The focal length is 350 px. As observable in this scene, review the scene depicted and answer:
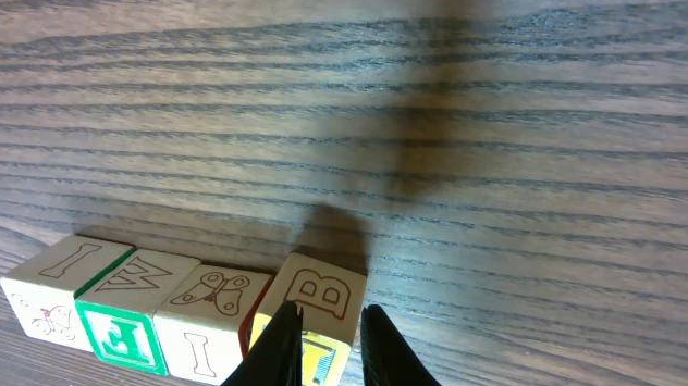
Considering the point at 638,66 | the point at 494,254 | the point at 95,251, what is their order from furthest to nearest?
the point at 95,251, the point at 494,254, the point at 638,66

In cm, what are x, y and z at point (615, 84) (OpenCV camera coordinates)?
(6.5, -2.6, 8.4)

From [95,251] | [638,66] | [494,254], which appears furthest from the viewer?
[95,251]

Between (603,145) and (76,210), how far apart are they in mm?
183

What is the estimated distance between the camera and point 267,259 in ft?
0.431

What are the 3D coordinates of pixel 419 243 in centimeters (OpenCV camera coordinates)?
(2.4, 1.6, 11.5)

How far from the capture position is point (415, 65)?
9.1cm

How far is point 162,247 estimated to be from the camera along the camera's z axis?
140 millimetres

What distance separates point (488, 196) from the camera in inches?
4.06

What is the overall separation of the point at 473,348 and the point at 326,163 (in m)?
0.087

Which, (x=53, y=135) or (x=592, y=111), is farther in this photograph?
(x=53, y=135)

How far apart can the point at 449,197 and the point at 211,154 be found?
0.077 meters

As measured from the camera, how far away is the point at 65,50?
0.110m

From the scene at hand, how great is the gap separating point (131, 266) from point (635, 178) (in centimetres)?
16.5

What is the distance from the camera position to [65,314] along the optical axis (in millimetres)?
122

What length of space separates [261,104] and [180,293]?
71mm

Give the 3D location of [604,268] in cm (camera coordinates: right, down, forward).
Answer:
(7.8, 2.2, 10.5)

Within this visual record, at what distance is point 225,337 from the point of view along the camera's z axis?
0.109 meters

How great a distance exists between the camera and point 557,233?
10.3cm

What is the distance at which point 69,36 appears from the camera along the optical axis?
108 mm

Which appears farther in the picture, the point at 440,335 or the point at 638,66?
the point at 440,335
